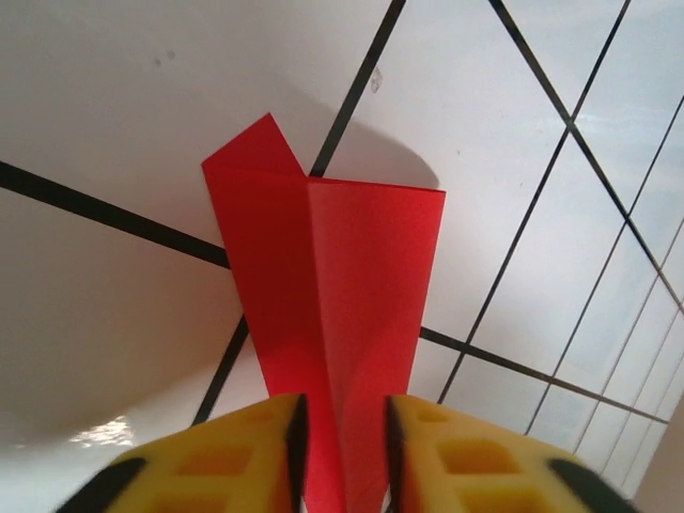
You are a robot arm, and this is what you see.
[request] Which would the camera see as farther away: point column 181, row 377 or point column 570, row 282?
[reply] point column 570, row 282
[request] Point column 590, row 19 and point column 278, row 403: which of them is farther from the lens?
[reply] point column 590, row 19
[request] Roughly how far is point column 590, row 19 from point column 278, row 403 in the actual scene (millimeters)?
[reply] 176mm
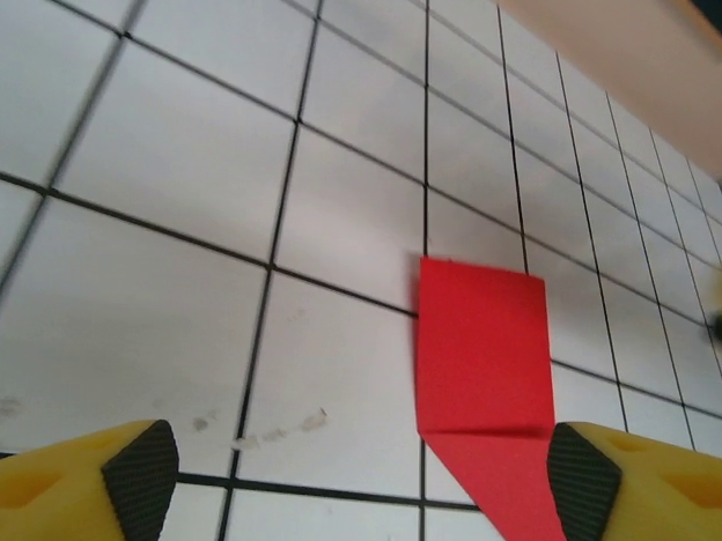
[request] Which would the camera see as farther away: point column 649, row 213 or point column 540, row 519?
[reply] point column 649, row 213
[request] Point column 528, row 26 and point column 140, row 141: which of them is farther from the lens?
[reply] point column 528, row 26
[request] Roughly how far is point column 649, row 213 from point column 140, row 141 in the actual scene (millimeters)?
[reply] 538mm
